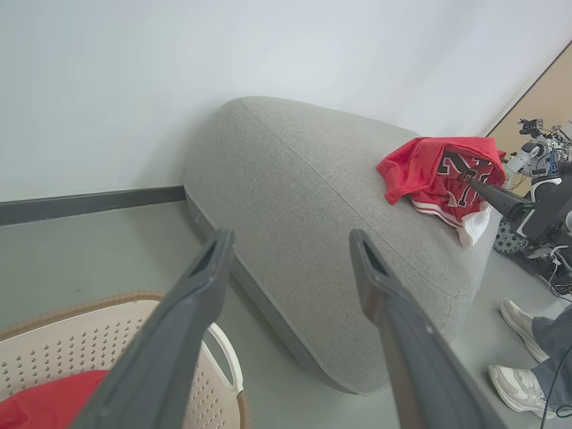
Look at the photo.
Operator: How far back from the lens is point (280, 37)? Don't use digits.
Robot: Fifty-six centimetres
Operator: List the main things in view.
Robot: Grey seat, red garment, basket, robot arm, gripper fingers, white shoes
Operator: Not the pixel distance, the real one: how far is the basket located at (25, 369) from point (280, 37)? Don't use digits.
Robot: Sixty-three centimetres
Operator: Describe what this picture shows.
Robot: A robot gripper's fingers are seen in front of a grey padded seat with a red garment on it, while a perforated basket sits at the lower left and another robot arm and a person's feet are at the right.
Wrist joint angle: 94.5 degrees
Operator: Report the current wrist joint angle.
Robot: The wrist joint angle is 94.5 degrees.
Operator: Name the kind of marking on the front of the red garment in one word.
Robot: Letters
Operator: The basket located at (25, 369) vs point (295, 25): is the first one nearer the camera?
Robot: Yes
